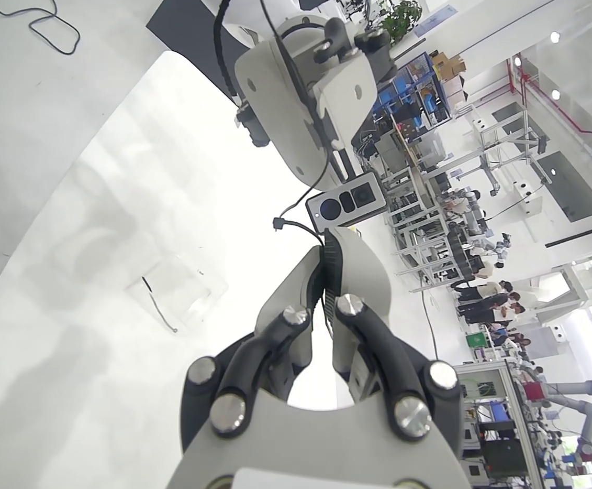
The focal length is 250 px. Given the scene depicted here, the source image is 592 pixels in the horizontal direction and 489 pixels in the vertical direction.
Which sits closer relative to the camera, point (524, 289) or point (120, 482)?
point (120, 482)

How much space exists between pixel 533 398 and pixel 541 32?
18.110ft

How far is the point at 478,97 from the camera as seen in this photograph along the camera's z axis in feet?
18.162

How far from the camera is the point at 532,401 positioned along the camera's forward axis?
2123 millimetres

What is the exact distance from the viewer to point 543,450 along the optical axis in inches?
74.88

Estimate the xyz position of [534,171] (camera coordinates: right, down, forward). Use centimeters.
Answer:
(509.5, -157.0, 476.3)

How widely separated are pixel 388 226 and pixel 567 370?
4.662m

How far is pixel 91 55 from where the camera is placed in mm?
1243

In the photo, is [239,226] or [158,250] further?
[239,226]

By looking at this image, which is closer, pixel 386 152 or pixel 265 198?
pixel 265 198

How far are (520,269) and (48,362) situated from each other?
22.731ft

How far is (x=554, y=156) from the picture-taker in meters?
4.778

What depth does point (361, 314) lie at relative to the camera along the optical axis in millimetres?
83

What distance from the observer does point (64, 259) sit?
28.2 centimetres

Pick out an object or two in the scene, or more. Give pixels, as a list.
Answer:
- zip tie [280,223]

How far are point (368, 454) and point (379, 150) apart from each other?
194.54 inches

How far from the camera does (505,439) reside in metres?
2.158

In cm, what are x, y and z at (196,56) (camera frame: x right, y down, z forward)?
(-60.3, -113.5, 146.3)
